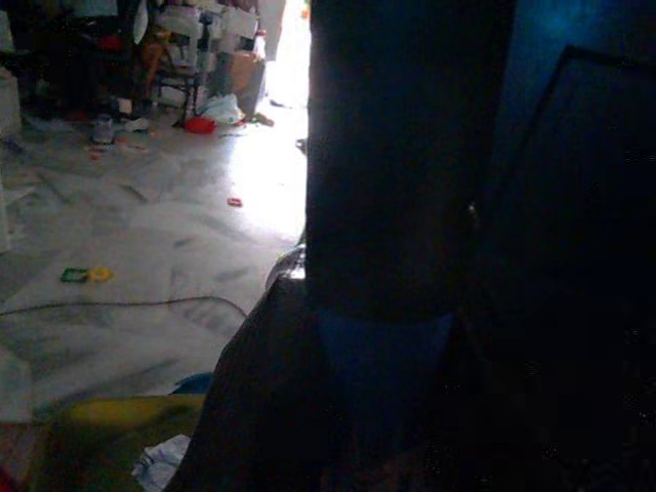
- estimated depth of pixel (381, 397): 0.064 m.
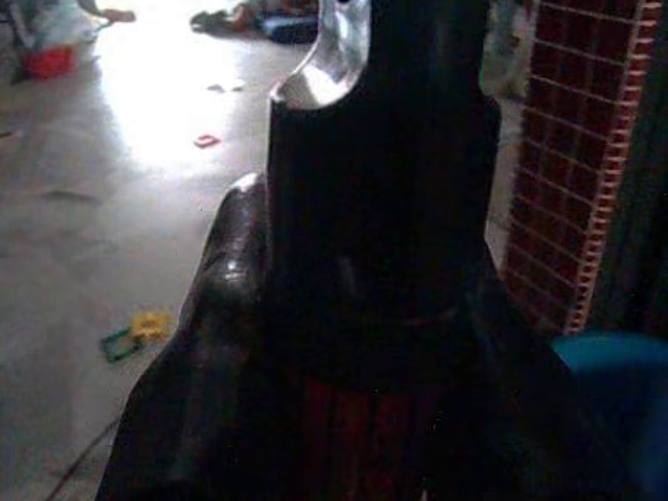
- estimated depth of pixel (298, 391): 0.067 m.
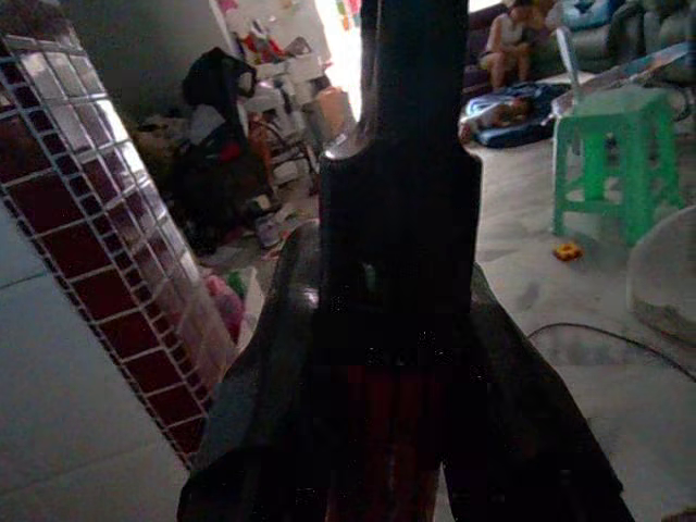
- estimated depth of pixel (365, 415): 0.069 m.
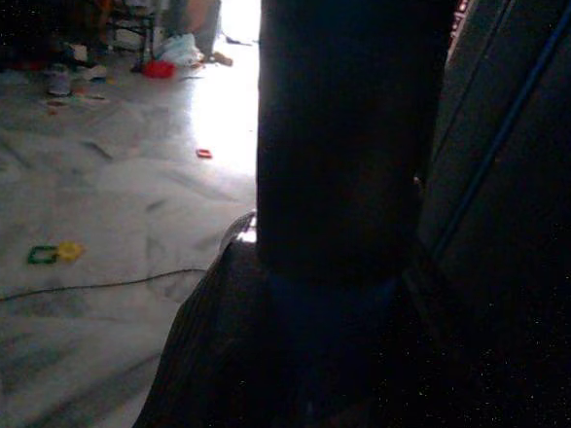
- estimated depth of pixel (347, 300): 0.064 m.
